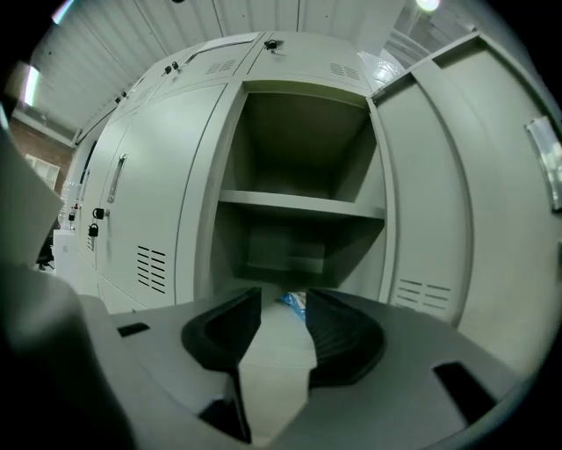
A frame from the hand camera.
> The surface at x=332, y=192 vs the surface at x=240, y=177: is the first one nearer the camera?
no
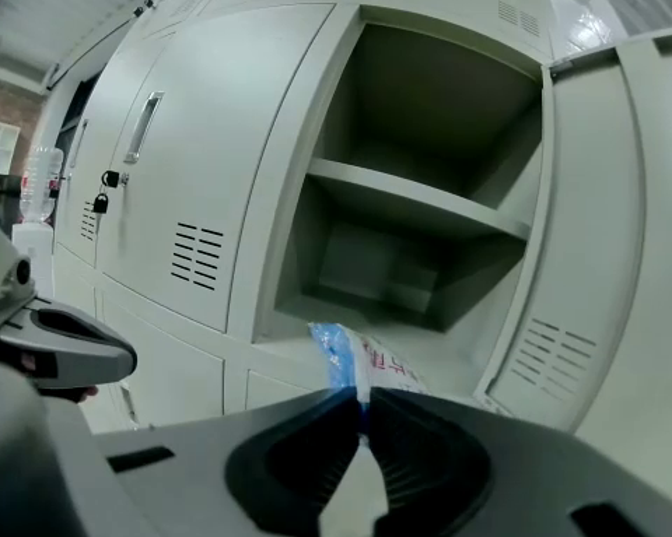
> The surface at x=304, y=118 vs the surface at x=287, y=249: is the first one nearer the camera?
yes
